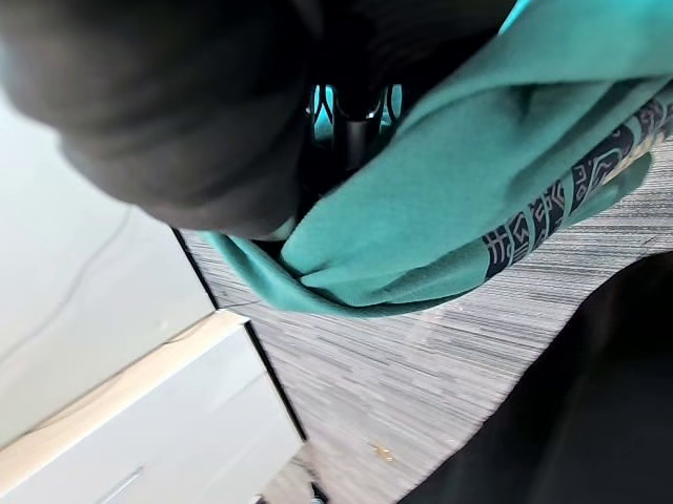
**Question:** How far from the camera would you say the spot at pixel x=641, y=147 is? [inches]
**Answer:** Looks like 6.0 in.

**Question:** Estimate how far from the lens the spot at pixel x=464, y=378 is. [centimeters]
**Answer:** Roughly 90.1 cm from the viewpoint.

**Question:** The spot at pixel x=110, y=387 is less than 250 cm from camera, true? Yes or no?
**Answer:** Yes

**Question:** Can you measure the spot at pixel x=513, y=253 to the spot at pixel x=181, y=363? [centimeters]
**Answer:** Straight line: 145.8 cm.

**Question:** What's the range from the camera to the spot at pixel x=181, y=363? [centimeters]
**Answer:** It's roughly 133.8 cm from the lens.

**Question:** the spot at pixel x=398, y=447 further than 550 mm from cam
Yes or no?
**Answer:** Yes

